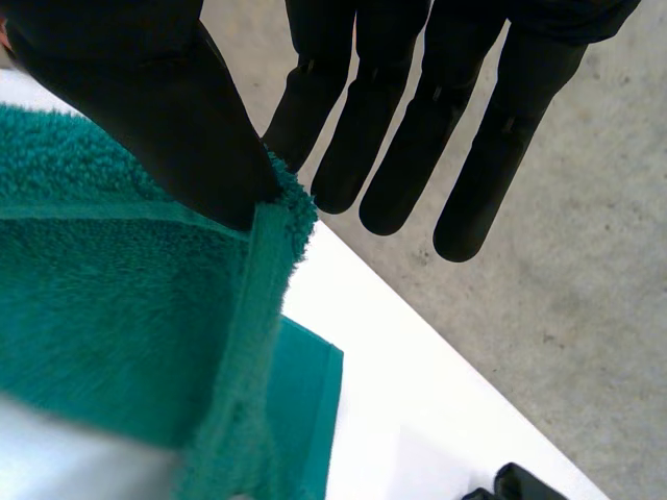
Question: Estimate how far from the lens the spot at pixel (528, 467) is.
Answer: 18.5 inches.

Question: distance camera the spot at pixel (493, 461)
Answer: 16.9 inches.

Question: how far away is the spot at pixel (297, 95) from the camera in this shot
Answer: 5.2 inches.

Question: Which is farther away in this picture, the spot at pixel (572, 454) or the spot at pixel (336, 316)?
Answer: The spot at pixel (572, 454).

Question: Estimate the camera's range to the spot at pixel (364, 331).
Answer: 18.8 inches.

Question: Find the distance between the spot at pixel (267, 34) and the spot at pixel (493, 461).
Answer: 27.8 inches.

